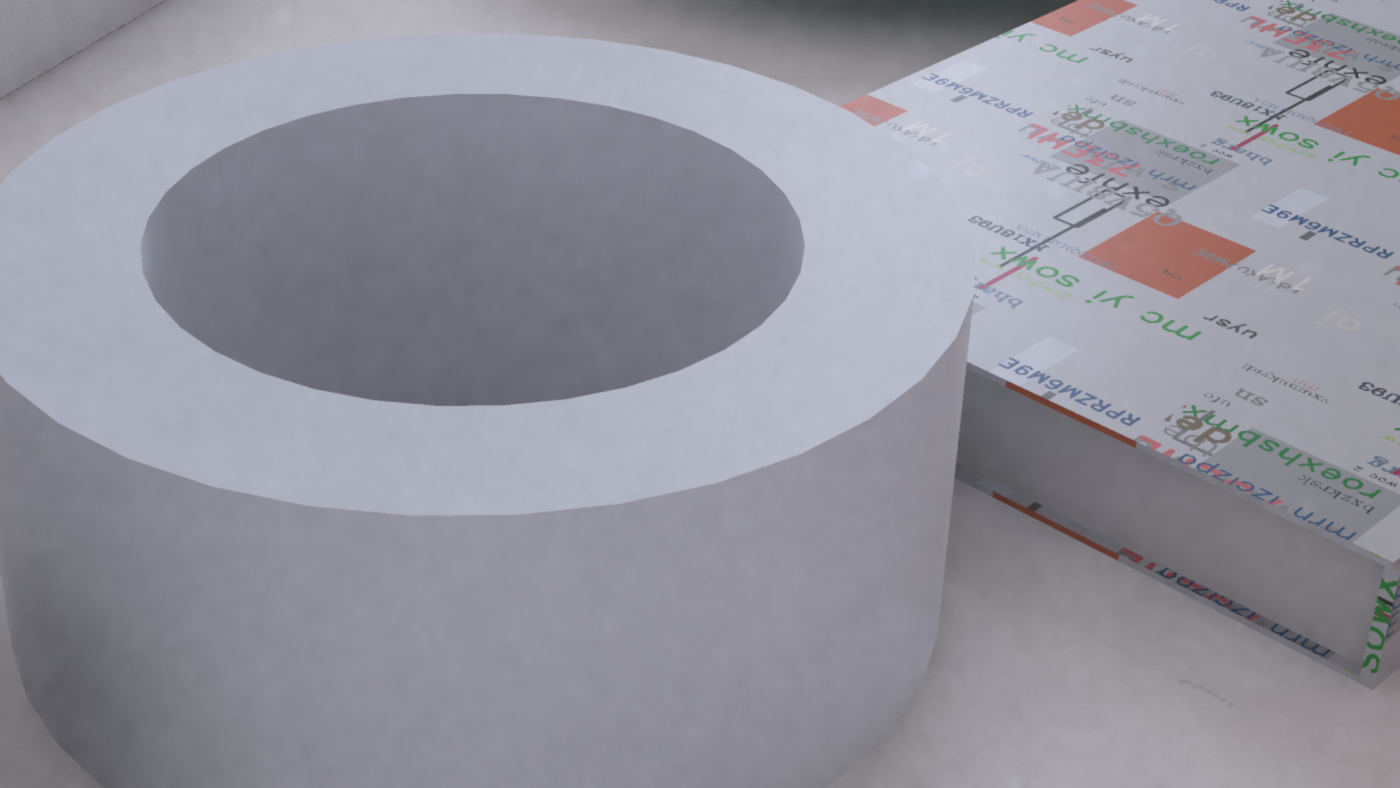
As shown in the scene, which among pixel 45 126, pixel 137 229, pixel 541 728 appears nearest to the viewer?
pixel 541 728

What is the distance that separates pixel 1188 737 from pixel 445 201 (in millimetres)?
118

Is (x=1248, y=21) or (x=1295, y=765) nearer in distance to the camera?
(x=1295, y=765)

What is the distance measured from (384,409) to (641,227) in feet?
0.255

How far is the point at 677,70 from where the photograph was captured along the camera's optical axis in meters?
0.315

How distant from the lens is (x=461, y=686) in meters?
0.237

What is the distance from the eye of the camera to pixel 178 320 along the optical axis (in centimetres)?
29.0

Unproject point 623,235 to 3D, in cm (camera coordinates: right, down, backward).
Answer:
(-1.0, -2.1, -31.4)

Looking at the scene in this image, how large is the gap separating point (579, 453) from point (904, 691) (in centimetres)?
6.2

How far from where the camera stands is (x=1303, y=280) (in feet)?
1.095

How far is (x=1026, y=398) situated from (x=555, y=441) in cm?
9.2

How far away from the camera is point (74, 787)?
0.263m

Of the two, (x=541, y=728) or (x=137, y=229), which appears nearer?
(x=541, y=728)

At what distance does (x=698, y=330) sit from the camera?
31.3 cm

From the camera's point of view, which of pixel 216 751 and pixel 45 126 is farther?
pixel 45 126

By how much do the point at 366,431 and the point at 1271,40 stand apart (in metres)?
0.223

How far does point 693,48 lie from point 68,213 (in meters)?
0.186

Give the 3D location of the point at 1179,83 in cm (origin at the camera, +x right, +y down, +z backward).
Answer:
(7.9, -5.1, -39.0)

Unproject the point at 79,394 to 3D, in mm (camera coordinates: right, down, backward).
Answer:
(-63, 0, -242)

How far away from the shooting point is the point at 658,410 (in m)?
0.243

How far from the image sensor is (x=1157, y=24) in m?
0.411

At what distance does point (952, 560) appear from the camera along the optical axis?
0.305 m

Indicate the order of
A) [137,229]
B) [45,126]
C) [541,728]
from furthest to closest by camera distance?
1. [45,126]
2. [137,229]
3. [541,728]
